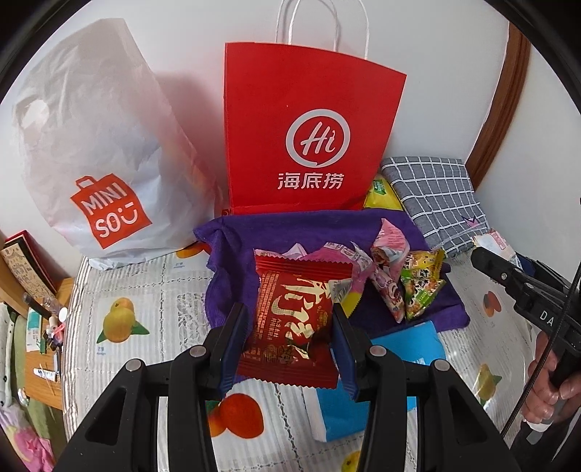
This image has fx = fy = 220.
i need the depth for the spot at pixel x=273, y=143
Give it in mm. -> 242 mm
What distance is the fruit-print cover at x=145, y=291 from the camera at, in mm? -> 257 mm
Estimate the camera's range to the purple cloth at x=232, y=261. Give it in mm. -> 289 mm
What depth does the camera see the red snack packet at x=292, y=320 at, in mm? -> 96 mm
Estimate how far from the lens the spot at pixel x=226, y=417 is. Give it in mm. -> 175 mm
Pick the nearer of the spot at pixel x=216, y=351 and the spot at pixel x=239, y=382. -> the spot at pixel x=216, y=351
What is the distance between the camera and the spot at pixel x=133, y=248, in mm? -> 245 mm
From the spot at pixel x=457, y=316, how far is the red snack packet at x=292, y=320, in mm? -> 295 mm
